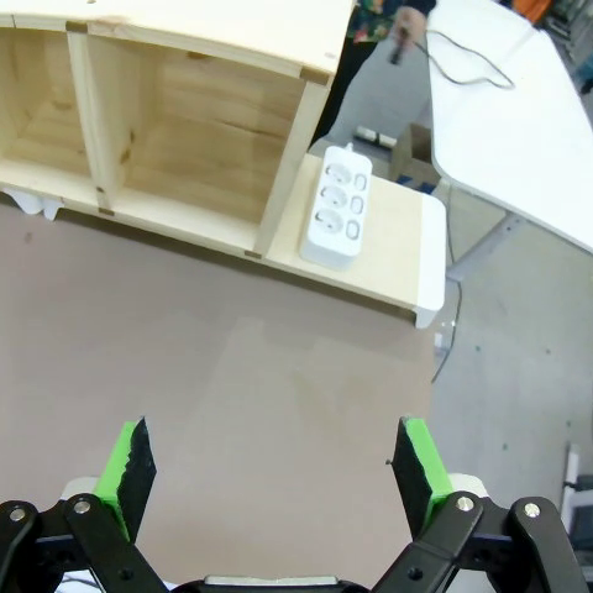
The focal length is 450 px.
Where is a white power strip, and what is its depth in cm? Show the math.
Position in the image: (334, 229)
Edges: (314, 199), (366, 212)
Apparent span = sqrt((366 - 314)^2 + (212 - 199)^2) = 54 px
Physical span: about 7.0 cm
Distance = focal length * physical span / apparent span = 450 * 7.0 / 54 = 58.3 cm
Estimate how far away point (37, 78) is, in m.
0.520
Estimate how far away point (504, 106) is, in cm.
93.2
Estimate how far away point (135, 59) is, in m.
0.414
